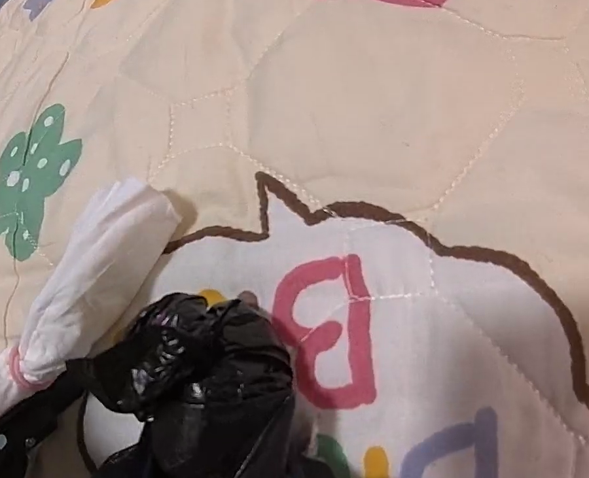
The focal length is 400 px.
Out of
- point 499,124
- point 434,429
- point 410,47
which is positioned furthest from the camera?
point 410,47

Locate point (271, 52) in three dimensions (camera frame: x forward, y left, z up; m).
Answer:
(0.158, 0.006, 0.080)

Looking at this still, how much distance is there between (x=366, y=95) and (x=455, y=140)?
35 millimetres

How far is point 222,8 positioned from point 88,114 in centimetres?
9.1

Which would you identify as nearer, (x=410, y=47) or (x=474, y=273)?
(x=474, y=273)

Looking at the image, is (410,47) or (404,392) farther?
(410,47)

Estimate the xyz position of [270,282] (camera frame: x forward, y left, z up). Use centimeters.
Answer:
(12.6, 0.8, -1.4)

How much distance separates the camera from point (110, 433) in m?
0.127

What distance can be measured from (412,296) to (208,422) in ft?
0.210

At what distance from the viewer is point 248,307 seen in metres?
0.110

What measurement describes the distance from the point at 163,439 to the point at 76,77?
8.73 inches

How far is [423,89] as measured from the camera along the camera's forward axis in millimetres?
128

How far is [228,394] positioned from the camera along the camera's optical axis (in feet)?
0.295

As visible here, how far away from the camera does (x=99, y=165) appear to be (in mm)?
174

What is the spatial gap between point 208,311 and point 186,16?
0.167 meters

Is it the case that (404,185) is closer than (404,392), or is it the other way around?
(404,392)

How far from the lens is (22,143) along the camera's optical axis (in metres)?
0.212

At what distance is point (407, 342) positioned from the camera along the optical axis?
0.104 metres

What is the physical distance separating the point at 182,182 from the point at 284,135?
0.044 meters

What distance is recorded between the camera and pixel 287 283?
124 millimetres

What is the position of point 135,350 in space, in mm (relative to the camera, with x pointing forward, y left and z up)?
(94, 40, -28)

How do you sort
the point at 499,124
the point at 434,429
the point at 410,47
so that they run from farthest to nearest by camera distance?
the point at 410,47, the point at 499,124, the point at 434,429

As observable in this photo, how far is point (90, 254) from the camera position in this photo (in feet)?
0.404
